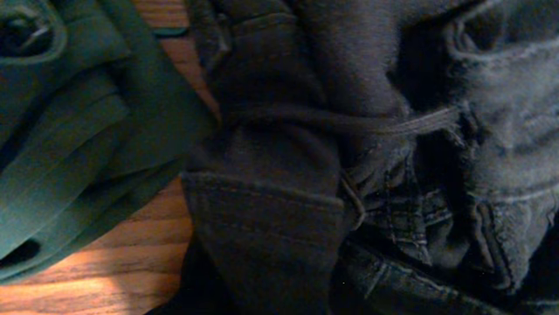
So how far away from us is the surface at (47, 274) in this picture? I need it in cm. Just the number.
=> 10.4
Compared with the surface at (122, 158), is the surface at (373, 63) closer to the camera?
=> yes
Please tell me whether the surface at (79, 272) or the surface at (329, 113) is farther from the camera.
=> surface at (79, 272)
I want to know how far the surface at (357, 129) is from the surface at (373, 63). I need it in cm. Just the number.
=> 1.5
